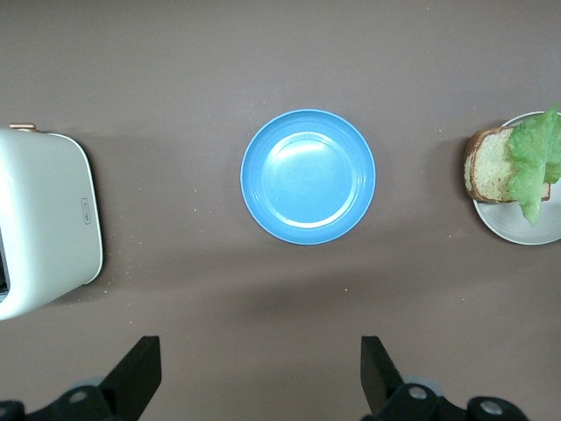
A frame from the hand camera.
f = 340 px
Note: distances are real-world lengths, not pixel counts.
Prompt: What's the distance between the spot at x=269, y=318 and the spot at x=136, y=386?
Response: Around 44.0cm, point to point.

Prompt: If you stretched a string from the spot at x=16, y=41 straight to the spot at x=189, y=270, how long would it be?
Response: approx 42.3cm

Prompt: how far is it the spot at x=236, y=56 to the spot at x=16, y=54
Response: approx 32.5cm

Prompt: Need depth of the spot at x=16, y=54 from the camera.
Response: It's roughly 49.8cm from the lens.

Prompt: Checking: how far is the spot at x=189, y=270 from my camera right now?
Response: Roughly 54.1cm from the viewpoint.

